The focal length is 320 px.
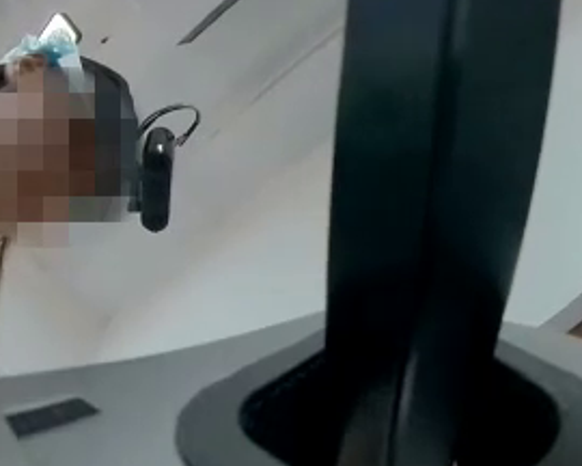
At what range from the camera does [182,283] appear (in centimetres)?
223.3

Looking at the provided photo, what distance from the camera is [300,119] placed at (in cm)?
199.5

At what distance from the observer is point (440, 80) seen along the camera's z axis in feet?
0.147

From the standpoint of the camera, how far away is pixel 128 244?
254.0 centimetres

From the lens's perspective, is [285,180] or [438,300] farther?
[285,180]

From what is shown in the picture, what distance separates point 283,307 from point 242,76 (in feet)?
4.595

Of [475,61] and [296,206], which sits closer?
[475,61]

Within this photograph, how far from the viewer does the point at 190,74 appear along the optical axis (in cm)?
190.0

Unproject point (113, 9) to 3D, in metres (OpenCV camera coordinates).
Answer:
(-1.177, -1.242, 1.708)

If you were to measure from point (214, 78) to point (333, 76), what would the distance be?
0.728 m

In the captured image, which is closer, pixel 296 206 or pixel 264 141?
pixel 296 206

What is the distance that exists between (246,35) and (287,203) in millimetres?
1009

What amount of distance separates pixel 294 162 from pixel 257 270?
89.7 cm

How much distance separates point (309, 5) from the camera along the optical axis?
5.242 ft

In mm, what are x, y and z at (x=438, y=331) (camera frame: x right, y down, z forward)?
(30, 22, 65)

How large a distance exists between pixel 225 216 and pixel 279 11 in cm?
141.5

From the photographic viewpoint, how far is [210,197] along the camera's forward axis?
7.753 ft

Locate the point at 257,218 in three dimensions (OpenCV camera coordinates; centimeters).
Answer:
(-19.2, -7.8, 195.0)

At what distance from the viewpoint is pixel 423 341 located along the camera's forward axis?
6.7 centimetres

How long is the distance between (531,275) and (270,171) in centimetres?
185.7

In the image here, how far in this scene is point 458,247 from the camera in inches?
2.21

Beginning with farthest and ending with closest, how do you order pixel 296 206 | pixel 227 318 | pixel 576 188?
pixel 296 206, pixel 227 318, pixel 576 188

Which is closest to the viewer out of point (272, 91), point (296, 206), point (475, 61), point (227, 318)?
point (475, 61)
